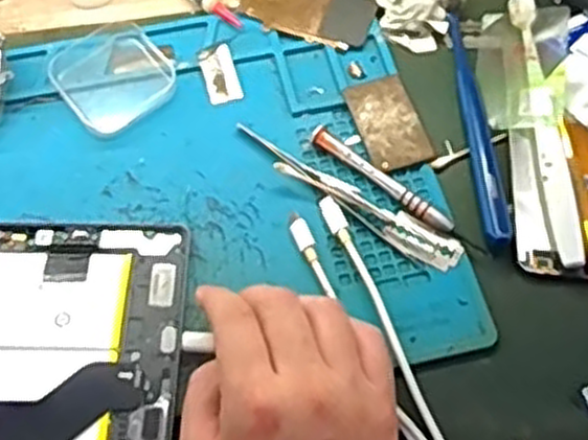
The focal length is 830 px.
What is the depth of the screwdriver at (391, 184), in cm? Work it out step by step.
Edges: (312, 132), (458, 236)
Real size across the line of sight ≈ 10.0 cm
Apparent size = √((458 - 312)² + (236 - 132)²) = 179 px
Depth = focal length × real size / apparent size = 830 × 10.0 / 179 = 46.4 cm
